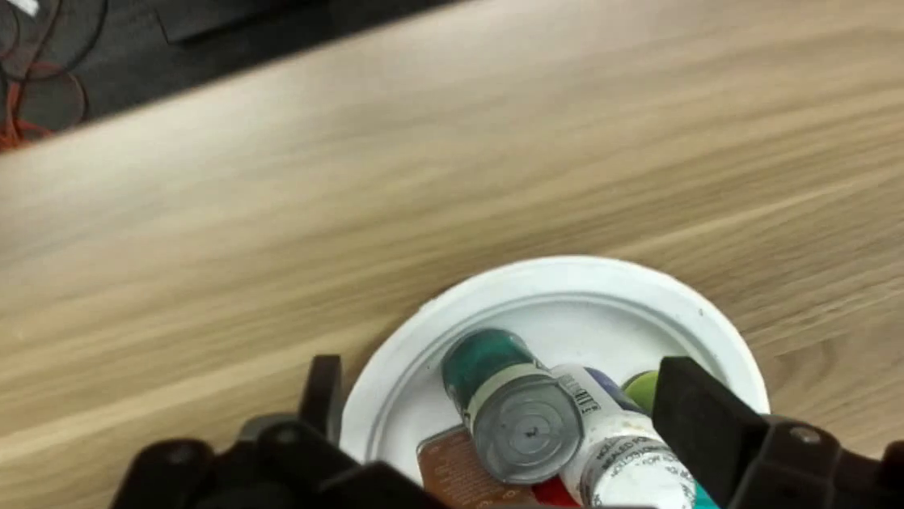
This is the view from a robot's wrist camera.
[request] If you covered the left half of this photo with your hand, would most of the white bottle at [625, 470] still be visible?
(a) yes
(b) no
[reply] a
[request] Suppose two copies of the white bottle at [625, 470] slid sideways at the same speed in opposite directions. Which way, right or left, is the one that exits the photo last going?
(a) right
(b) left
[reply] b
